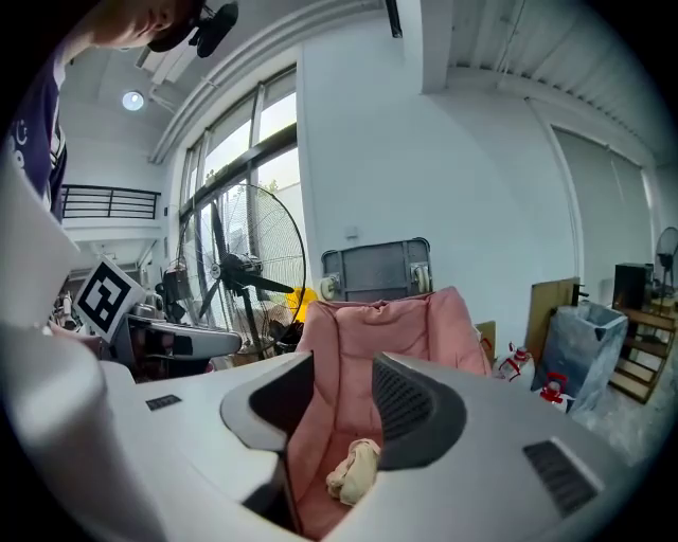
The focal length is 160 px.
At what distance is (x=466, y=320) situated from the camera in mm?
463

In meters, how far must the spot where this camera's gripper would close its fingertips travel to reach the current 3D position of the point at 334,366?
0.563

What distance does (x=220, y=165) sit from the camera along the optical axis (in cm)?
201.0

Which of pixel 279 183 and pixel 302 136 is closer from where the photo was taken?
pixel 302 136

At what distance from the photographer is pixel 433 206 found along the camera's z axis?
99.9 centimetres

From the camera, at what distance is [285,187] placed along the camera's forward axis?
5.703 feet

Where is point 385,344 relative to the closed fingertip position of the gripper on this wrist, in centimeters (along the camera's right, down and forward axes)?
(17.4, 22.5, 46.6)

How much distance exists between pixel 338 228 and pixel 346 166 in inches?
20.25

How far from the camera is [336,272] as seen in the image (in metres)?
1.049

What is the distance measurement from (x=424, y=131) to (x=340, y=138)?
2.270ft

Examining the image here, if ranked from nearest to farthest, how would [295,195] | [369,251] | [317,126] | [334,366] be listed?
[334,366]
[369,251]
[317,126]
[295,195]

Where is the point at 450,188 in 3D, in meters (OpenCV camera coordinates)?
(0.784, -0.597, 0.944)

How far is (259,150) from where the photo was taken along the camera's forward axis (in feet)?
5.564

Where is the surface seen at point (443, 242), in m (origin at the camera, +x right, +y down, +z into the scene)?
(0.712, -0.204, 1.003)

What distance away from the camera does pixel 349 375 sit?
0.563 m

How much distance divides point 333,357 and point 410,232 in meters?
0.941

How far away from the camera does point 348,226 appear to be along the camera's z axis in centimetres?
119.9

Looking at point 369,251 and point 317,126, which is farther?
point 317,126

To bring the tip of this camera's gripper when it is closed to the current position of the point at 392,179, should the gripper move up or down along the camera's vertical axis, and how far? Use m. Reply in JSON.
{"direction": "up", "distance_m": 0.741}

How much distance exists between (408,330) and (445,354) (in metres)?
0.159

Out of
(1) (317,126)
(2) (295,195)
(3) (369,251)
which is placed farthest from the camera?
(2) (295,195)

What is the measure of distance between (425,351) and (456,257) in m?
0.774

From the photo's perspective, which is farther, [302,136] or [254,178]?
[254,178]

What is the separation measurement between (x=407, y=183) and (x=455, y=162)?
0.421m

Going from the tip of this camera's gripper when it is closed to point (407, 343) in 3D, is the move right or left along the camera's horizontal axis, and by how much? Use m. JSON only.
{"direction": "right", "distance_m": 0.257}

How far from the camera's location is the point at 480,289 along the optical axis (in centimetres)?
93.6

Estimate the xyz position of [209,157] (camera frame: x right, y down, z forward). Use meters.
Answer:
(-2.537, -2.211, 2.156)
